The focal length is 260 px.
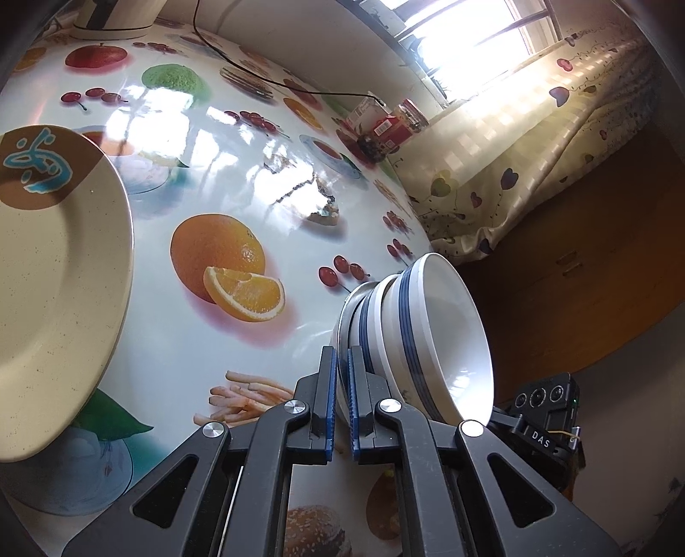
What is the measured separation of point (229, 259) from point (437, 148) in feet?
1.984

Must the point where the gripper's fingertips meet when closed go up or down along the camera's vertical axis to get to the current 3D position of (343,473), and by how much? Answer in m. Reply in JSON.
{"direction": "down", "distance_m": 0.083}

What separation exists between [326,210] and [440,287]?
14.0cm

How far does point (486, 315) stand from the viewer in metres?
0.954

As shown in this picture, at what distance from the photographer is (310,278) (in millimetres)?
197

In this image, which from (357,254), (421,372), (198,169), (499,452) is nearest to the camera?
(499,452)

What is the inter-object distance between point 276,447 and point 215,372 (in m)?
0.073

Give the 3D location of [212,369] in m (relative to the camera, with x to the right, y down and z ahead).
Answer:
(-0.064, 0.041, 0.115)

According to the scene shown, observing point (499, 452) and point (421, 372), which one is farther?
point (421, 372)

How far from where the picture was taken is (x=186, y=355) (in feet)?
0.355

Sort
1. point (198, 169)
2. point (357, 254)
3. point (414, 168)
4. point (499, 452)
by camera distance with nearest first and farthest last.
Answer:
point (499, 452), point (198, 169), point (357, 254), point (414, 168)

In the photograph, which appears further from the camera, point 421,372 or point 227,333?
point 227,333

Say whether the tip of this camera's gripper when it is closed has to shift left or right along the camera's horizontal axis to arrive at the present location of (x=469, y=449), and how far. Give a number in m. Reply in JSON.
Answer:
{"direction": "right", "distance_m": 0.035}

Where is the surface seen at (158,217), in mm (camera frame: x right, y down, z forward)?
(-106, -40, 123)

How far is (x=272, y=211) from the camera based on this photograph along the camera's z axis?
0.197m

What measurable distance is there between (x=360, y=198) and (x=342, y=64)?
40.3 cm

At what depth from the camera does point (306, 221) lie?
0.738 ft

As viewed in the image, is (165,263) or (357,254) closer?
(165,263)

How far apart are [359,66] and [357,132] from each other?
0.642 feet

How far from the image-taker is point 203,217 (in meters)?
0.147

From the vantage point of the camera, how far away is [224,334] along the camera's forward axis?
5.07 inches

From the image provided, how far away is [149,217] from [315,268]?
12.8cm

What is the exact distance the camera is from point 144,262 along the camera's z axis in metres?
0.108

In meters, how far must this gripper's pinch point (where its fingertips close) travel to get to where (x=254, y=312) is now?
0.057

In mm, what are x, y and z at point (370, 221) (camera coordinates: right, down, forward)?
(38, -82, 319)

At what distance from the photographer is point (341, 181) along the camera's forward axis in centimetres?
31.6

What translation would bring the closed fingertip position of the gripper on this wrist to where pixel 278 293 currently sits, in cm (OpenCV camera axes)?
(-4.0, -3.1, 3.8)
